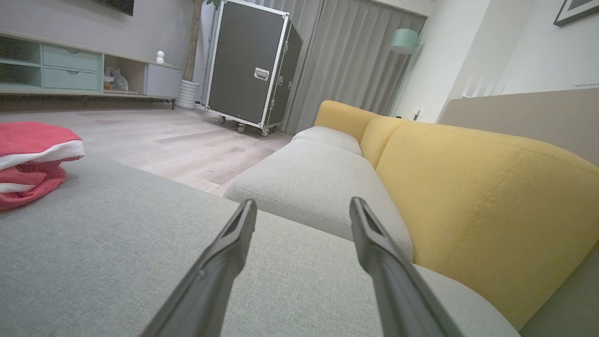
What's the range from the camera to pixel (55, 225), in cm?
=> Around 26.4 centimetres.
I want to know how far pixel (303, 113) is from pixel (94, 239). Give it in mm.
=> approx 3475 millimetres
